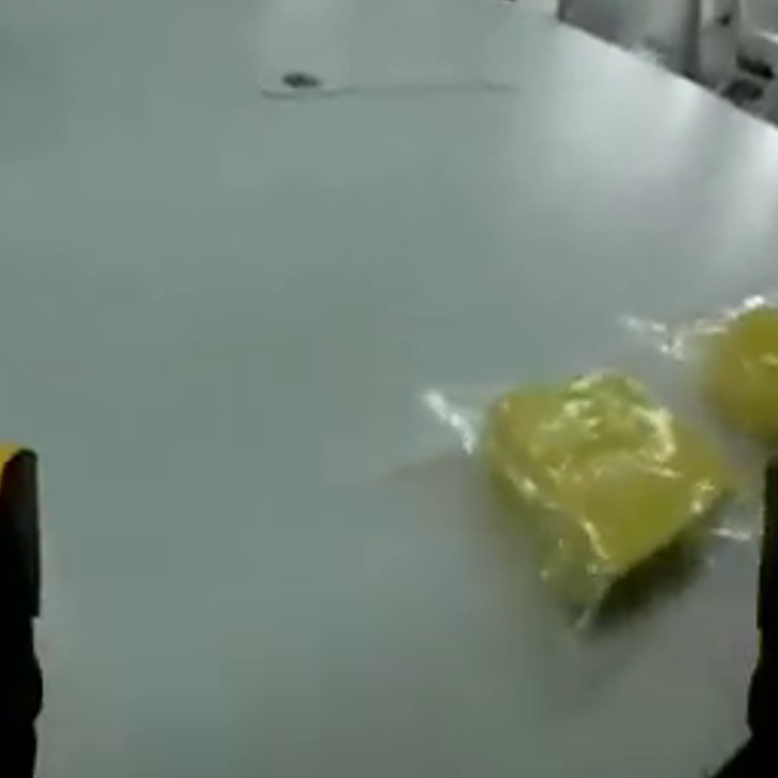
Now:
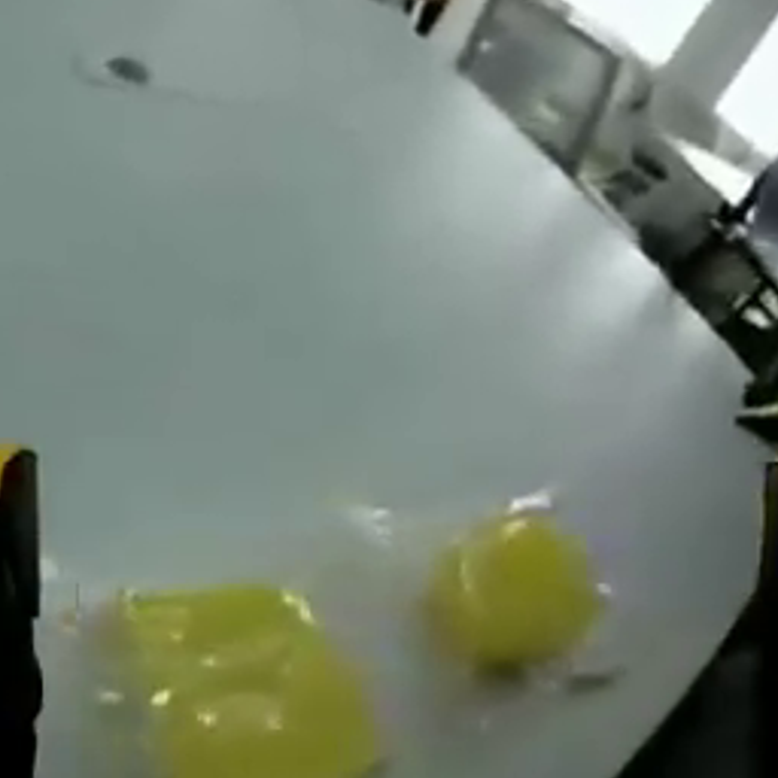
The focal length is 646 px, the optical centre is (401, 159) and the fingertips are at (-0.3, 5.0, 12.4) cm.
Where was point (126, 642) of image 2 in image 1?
[513, 434]
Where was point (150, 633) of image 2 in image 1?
[534, 422]
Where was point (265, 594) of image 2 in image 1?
[614, 379]
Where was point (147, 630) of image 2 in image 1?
[530, 420]
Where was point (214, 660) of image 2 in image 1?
[592, 432]
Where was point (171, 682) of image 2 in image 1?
[564, 454]
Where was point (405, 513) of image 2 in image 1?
[676, 327]
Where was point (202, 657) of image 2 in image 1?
[583, 431]
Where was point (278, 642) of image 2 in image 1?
[631, 408]
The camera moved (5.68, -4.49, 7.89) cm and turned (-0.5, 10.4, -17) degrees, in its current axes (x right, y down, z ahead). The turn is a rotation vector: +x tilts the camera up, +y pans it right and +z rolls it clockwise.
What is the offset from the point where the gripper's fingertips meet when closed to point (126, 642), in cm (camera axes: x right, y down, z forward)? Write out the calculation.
In image 1: (513, 434)
Lens distortion: too large to triangulate
Estimated depth ≈ 14.3 cm
Right of the camera ≈ -8.5 cm
Down from the camera ≈ 14.9 cm
Offset = (right, down, depth) − fingertips = (-8.5, 14.9, 14.3) − (-0.3, 5.0, 12.4) = (-8.2, 9.9, 1.9) cm
Is that point where the fingertips would close? no
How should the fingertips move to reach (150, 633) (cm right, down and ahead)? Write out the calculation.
In image 1: (534, 422)
Lens distortion: too large to triangulate
Estimated depth ≈ 14.8 cm
Right of the camera ≈ -7.8 cm
Down from the camera ≈ 14.6 cm
Offset = (right, down, depth) − fingertips = (-7.8, 14.6, 14.8) − (-0.3, 5.0, 12.4) = (-7.5, 9.6, 2.4) cm
Is that point where the fingertips would close? no
